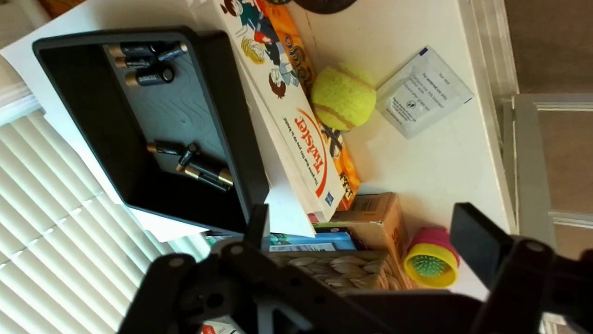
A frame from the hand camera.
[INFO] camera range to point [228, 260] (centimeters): 11.1
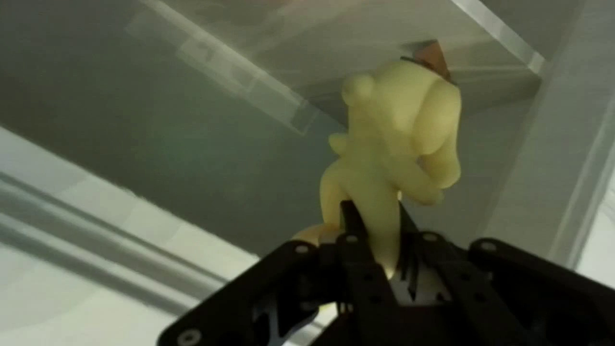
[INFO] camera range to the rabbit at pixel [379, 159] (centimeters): 14.3
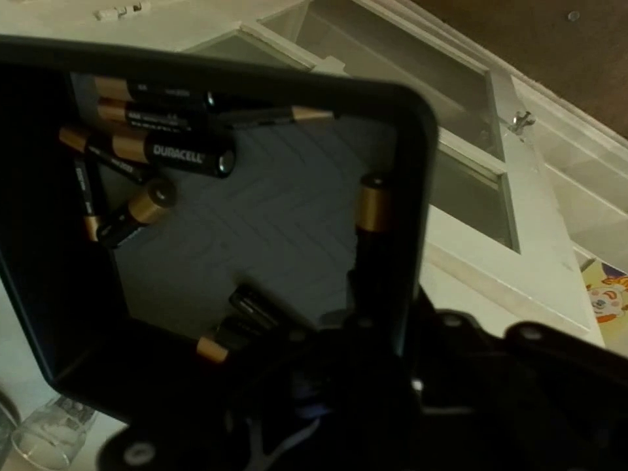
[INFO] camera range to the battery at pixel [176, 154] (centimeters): 17.3
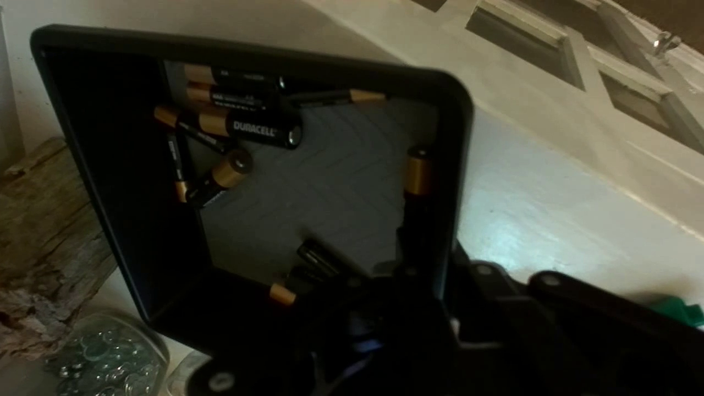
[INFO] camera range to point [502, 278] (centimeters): 12.6
